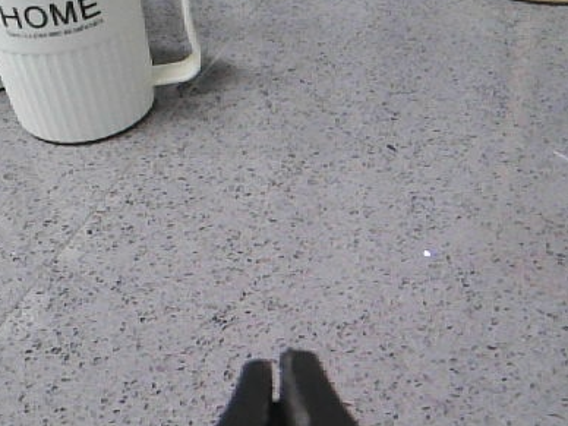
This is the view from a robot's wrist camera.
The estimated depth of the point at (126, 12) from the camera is 337 mm.
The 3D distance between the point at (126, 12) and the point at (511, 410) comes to 239 mm.
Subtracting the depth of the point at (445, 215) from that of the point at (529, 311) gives -41 mm.
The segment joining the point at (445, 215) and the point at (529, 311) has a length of 59 mm.
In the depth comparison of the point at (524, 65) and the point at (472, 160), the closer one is the point at (472, 160).
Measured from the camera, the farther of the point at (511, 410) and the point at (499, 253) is the point at (499, 253).
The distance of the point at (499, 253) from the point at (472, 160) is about 62 mm.
